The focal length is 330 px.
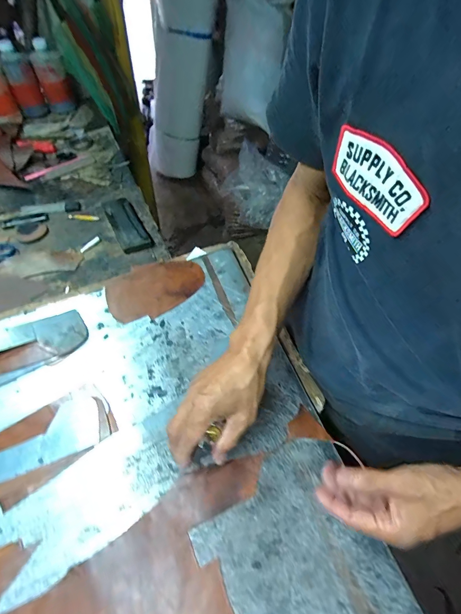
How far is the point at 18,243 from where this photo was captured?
610 mm

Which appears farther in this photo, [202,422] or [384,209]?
[202,422]

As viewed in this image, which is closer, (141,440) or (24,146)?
(141,440)

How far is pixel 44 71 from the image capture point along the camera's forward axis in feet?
2.720

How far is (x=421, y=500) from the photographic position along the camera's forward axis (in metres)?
0.272

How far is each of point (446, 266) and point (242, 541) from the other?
1.091 ft

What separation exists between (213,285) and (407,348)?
1.034 feet

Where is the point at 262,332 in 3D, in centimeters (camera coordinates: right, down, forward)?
(3.6, 2.9, 35.8)

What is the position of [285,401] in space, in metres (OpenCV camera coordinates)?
(0.072, 0.125, 0.425)

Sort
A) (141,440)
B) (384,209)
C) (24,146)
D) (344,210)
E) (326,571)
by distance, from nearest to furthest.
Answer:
(384,209) < (344,210) < (326,571) < (141,440) < (24,146)

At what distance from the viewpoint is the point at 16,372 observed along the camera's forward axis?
445mm

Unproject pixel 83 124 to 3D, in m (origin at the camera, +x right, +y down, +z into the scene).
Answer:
(-0.388, -0.483, 0.897)

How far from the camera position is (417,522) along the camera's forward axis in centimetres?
26.7

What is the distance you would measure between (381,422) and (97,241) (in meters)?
0.547

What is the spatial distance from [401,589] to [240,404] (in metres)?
0.246

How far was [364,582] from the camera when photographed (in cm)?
32.2

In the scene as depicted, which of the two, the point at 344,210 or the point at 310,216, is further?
the point at 310,216

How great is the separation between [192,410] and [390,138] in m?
0.285

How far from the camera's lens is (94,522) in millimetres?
351

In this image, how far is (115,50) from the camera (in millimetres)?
957

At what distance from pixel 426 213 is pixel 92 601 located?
1.461 ft

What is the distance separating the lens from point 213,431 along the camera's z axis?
0.345m

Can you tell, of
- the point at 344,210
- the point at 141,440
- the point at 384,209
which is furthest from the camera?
the point at 141,440
